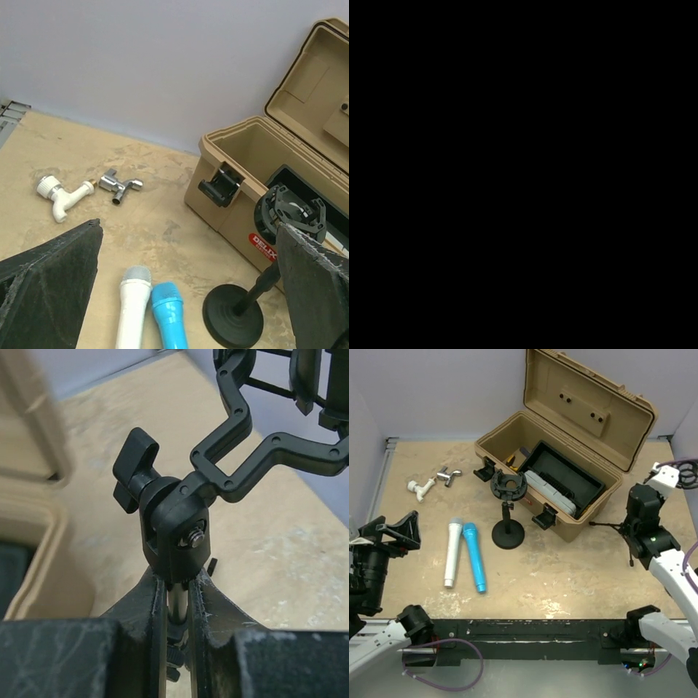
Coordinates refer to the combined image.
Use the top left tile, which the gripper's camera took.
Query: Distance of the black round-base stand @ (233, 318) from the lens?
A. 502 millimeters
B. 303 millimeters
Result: A
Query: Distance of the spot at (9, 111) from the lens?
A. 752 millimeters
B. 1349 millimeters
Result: A
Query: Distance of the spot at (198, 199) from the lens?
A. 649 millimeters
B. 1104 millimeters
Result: A
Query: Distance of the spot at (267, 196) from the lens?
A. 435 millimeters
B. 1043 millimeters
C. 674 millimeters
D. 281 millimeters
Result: A
